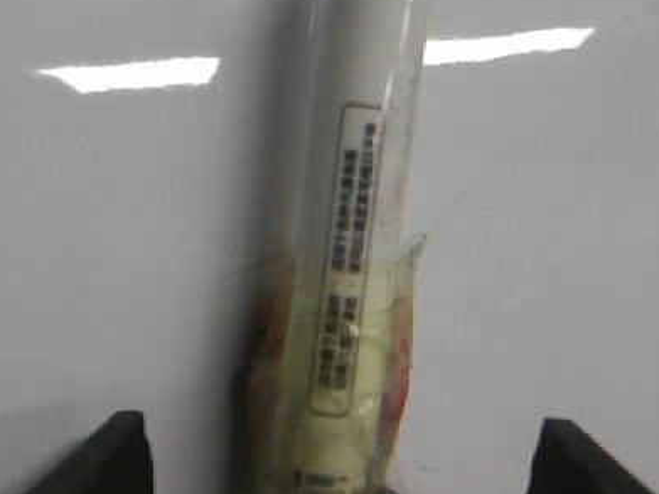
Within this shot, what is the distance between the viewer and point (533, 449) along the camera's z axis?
16.9 centimetres

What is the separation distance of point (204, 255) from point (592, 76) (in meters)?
0.082

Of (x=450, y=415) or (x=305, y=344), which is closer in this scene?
(x=305, y=344)

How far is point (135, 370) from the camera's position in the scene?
13.0 cm

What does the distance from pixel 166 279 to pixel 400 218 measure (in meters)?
0.039

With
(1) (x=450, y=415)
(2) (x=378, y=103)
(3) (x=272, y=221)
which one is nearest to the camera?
(2) (x=378, y=103)

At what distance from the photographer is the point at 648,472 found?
184 millimetres

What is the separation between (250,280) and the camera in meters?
0.136

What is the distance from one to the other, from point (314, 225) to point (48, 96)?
0.137ft

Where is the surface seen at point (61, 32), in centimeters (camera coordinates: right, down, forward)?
(-3.7, -3.0, 11.7)

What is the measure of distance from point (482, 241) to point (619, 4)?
0.052 metres

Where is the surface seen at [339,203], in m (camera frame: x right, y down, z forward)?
(0.001, -0.006, 0.110)

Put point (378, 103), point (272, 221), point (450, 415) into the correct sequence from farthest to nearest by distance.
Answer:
1. point (450, 415)
2. point (272, 221)
3. point (378, 103)

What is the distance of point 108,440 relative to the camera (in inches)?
3.95

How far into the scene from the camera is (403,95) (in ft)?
0.359

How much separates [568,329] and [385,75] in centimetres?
8.2

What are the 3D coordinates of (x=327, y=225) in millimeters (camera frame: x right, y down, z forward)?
(0, -3, 111)

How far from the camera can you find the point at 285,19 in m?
0.130

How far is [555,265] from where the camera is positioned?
163 millimetres

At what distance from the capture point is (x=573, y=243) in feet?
0.536

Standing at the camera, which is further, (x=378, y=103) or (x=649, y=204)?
(x=649, y=204)

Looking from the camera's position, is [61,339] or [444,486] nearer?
[61,339]

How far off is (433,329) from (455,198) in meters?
0.025
